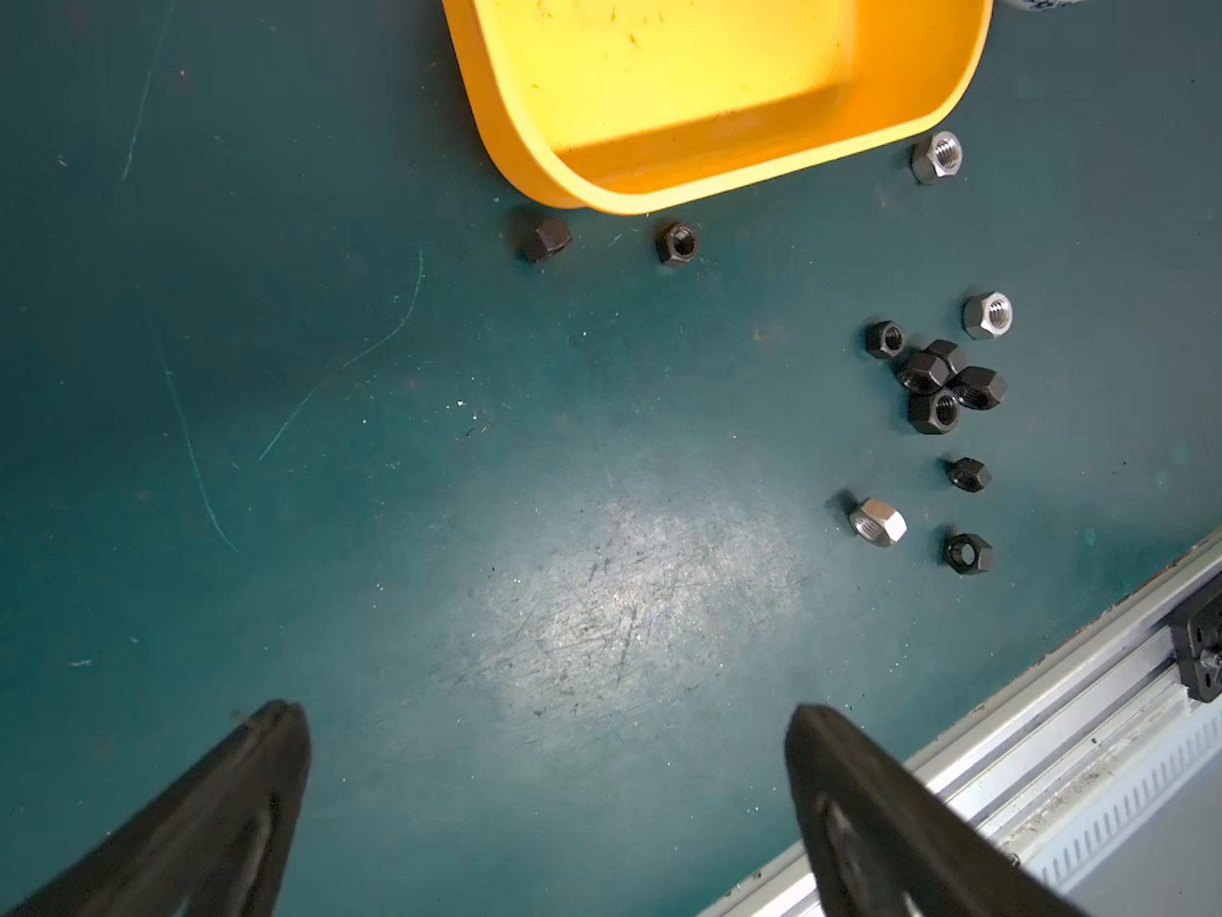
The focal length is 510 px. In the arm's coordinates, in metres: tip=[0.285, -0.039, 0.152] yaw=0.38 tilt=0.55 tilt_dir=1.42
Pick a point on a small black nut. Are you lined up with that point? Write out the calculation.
Small black nut: at (543, 243)
Going straight down, the gripper lands at: (457, 565)
Gap right in the picture ≈ 0.035 m
Gap up in the picture ≈ 0.130 m
Picture right, in the arm's axes = (cos(yaw), sin(yaw)) = (cos(0.38), sin(0.38)) = (0.929, 0.371)
Picture up, in the arm's axes = (-sin(yaw), cos(yaw)) = (-0.371, 0.929)
Move = gap right * picture right + gap up * picture up = 0.035 * (0.929, 0.371) + 0.130 * (-0.371, 0.929) = (-0.016, 0.134) m
New position = tip + move = (0.285, -0.039) + (-0.016, 0.134) = (0.269, 0.095) m
Length of the move = sqrt((-0.016)^2 + 0.134^2) = 0.135 m
Lined up (within 0.02 m)? 0.135 >= 0.02, so no
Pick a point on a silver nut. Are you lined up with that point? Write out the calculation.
Silver nut: at (879, 523)
Going straight down, the gripper lands at: (457, 565)
Gap right in the picture ≈ 0.221 m
Gap up in the picture ≈ 0.009 m
Picture right, in the arm's axes = (cos(yaw), sin(yaw)) = (cos(0.38), sin(0.38)) = (0.929, 0.371)
Picture up, in the arm's axes = (-sin(yaw), cos(yaw)) = (-0.371, 0.929)
Move = gap right * picture right + gap up * picture up = 0.221 * (0.929, 0.371) + 0.009 * (-0.371, 0.929) = (0.202, 0.090) m
New position = tip + move = (0.285, -0.039) + (0.202, 0.090) = (0.487, 0.051) m
Length of the move = sqrt(0.202^2 + 0.090^2) = 0.221 m
Lined up (within 0.02 m)? 0.221 >= 0.02, so no
